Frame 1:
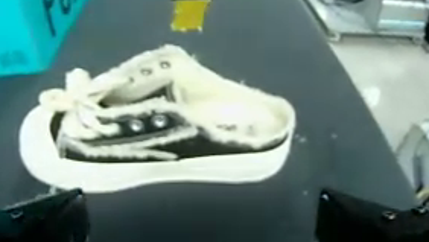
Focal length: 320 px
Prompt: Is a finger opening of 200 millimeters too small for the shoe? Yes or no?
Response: no

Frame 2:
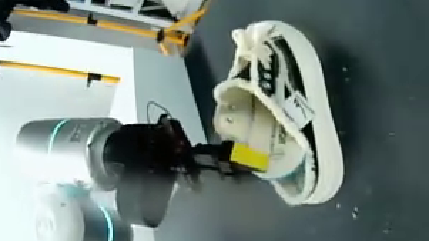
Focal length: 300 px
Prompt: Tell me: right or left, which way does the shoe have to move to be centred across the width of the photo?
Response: left

